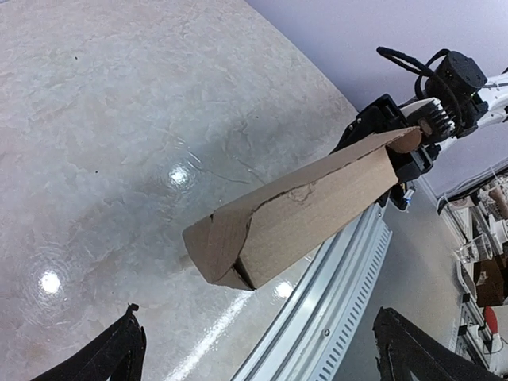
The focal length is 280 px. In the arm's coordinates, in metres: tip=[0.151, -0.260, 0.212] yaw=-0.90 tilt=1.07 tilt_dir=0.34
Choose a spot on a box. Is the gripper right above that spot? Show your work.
Box: at (309, 210)
Spot straight below the gripper: (154, 330)
Offset right in the image ≈ 0.057 m
Offset up in the image ≈ 0.075 m
Image right, in the arm's axes = (cos(yaw), sin(yaw)) = (cos(-0.90), sin(-0.90)) = (0.622, -0.783)
Image up, in the arm's axes = (-sin(yaw), cos(yaw)) = (0.783, 0.622)
Move = offset right · image right + offset up · image up = 0.057 · (0.622, -0.783) + 0.075 · (0.783, 0.622) = (0.094, 0.002) m
New position = tip + move = (0.151, -0.260) + (0.094, 0.002) = (0.245, -0.258) m
Length of the move = √(0.094² + 0.002²) = 0.094 m
Lined up (within 0.02 m)? 0.094 ≥ 0.02, so no
